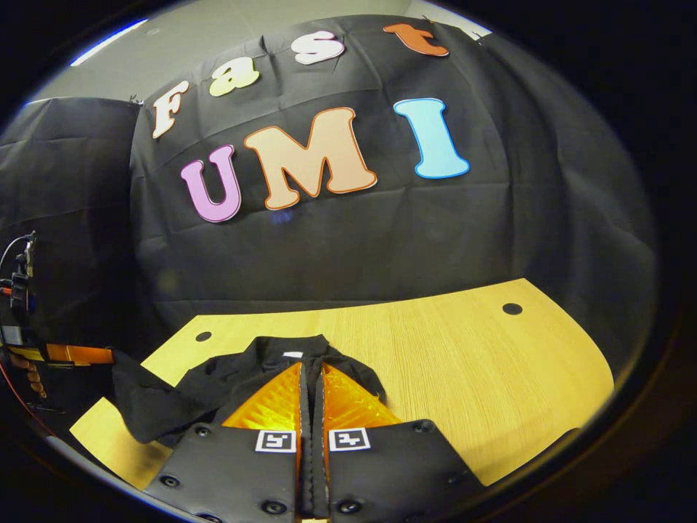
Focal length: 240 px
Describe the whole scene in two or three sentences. A wide-angle view looks past a gripper with amber fingers and black-and-white square markers toward a light wooden table with a black garment on it. Behind the table hangs a black cloth backdrop with colorful letters spelling "Fast UMI". Another device with an orange tip reaches in from the left.
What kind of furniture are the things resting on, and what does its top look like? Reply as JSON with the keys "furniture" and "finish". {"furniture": "table", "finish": "light wood grain"}
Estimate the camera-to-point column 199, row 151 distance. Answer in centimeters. 68 centimeters
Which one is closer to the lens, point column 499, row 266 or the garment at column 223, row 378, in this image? the garment at column 223, row 378
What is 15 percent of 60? 15 percent of 60 is 9.
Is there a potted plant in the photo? No, there isn't one.
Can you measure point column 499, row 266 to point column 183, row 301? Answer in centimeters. 125 centimeters
